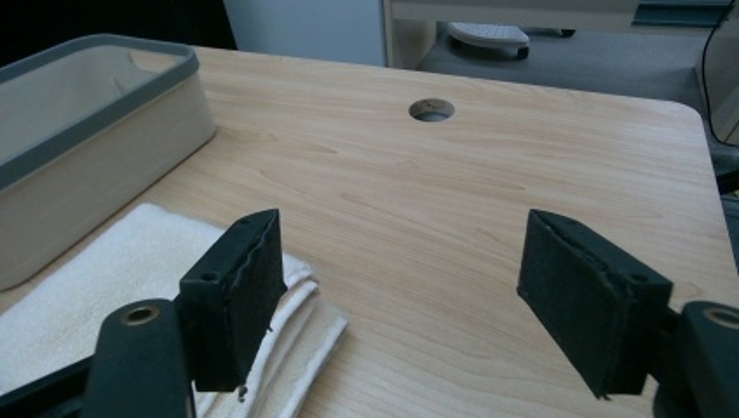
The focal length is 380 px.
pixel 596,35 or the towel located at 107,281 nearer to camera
The towel located at 107,281 is the nearer one.
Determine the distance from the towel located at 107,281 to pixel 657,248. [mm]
Estimated: 348 mm.
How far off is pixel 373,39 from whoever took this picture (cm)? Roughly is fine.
Estimated at 148 cm.
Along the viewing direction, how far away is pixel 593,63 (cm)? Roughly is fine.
Roughly 166 cm.
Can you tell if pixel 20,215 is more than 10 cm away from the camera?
Yes.
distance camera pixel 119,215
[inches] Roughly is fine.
I'd say 13 in.
